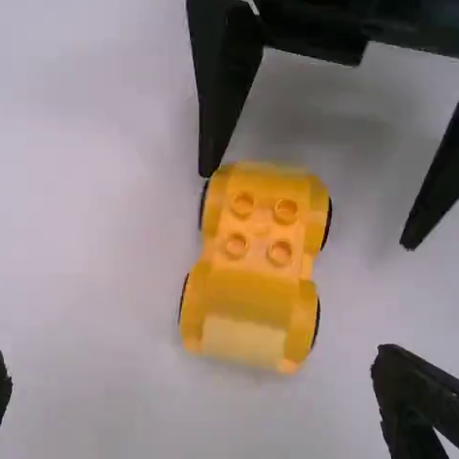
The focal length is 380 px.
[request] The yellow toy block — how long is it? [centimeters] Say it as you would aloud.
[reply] eight centimetres
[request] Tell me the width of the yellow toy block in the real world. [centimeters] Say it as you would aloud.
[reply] five centimetres
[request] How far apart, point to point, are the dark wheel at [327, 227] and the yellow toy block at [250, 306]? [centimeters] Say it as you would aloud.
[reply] five centimetres
